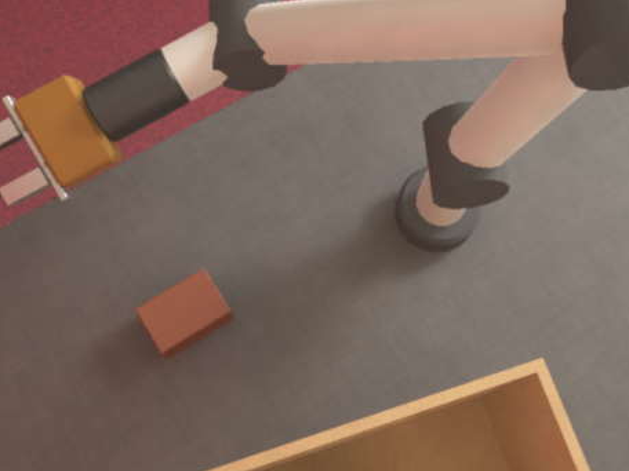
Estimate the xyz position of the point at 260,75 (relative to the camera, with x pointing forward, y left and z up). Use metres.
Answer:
(0.601, 0.047, 0.138)

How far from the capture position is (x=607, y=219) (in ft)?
2.36

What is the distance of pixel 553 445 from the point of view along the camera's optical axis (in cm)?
50.5

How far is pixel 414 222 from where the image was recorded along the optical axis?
0.68 meters

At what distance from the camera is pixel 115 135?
1.959 feet

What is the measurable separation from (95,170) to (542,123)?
0.37 m

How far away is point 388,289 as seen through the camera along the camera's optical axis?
2.265 ft

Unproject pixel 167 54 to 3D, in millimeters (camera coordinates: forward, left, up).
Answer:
(585, 123, 151)

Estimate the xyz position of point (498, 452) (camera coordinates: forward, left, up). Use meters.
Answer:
(0.637, -0.174, -0.205)

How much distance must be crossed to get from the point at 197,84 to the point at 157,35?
4.240ft

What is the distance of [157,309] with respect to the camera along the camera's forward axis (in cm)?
64.3

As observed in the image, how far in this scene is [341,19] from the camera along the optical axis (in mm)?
508

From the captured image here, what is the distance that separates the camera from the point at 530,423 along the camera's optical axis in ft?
1.77

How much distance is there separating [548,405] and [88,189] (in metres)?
0.49

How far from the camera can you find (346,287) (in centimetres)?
69.0
